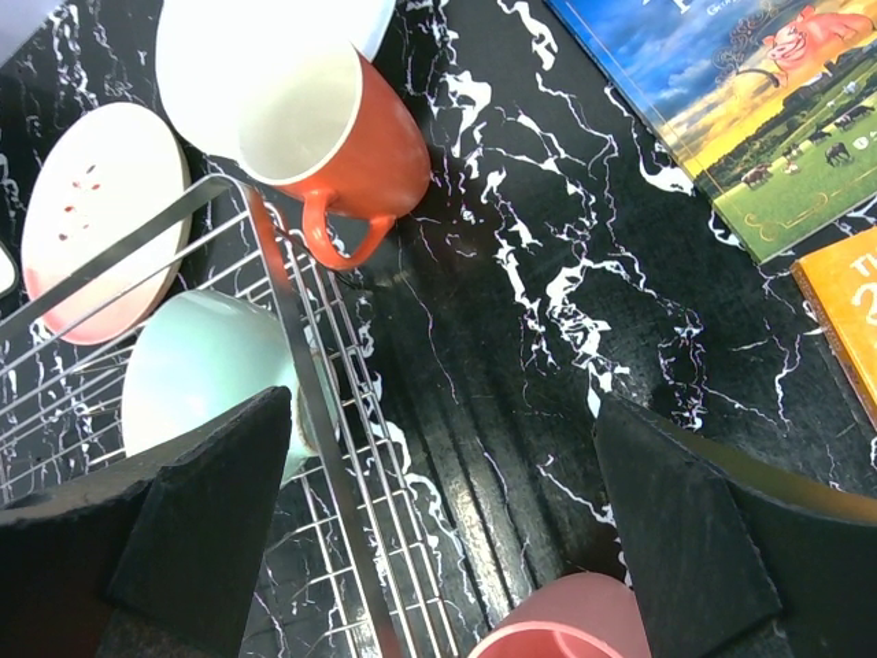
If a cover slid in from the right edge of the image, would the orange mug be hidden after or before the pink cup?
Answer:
after
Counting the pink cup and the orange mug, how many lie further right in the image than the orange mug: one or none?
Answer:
one
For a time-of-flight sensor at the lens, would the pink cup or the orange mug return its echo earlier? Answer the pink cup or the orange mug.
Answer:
the pink cup
